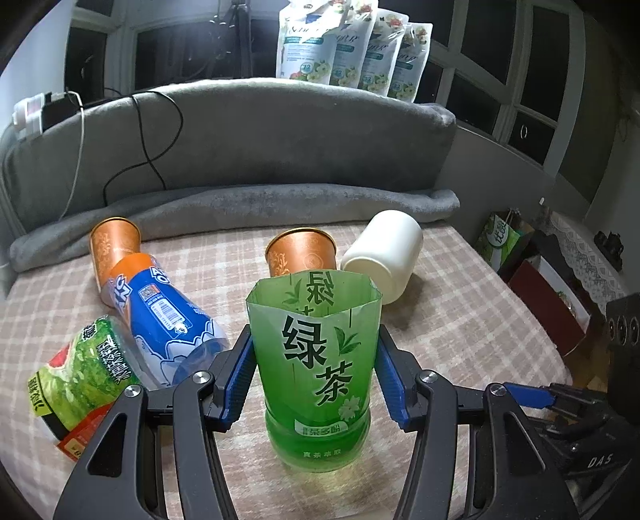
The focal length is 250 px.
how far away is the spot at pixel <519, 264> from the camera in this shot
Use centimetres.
59.0

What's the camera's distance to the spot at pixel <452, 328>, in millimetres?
241

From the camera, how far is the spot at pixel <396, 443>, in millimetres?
148

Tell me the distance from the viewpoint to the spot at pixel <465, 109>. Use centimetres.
108.1

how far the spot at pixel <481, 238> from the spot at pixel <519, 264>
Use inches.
7.5

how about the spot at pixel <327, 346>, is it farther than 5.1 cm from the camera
Yes.

